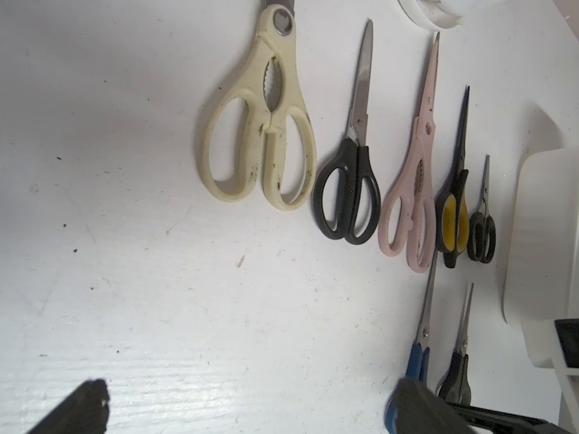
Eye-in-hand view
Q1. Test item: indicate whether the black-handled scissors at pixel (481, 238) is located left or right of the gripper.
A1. right

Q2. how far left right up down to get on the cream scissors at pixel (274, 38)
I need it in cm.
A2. It needs 1.4 centimetres to the right and 9.0 centimetres up.

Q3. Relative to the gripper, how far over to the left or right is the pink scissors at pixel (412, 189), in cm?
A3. I'd say 14.4 centimetres to the right.

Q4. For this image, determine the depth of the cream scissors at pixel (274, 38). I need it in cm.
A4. Around 19.8 centimetres.

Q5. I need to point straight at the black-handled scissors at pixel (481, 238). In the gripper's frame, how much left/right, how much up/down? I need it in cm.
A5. The in-plane displacement from the gripper axis to the black-handled scissors at pixel (481, 238) amounts to 25.8 centimetres to the right and 9.6 centimetres down.

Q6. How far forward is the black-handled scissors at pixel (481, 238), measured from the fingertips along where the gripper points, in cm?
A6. That'd be 24.4 centimetres.

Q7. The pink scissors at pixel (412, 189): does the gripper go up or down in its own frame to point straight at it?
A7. In the gripper's own frame, pointing straight at the pink scissors at pixel (412, 189) requires the gripper to move down.

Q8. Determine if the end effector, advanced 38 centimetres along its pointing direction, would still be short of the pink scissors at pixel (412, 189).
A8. no

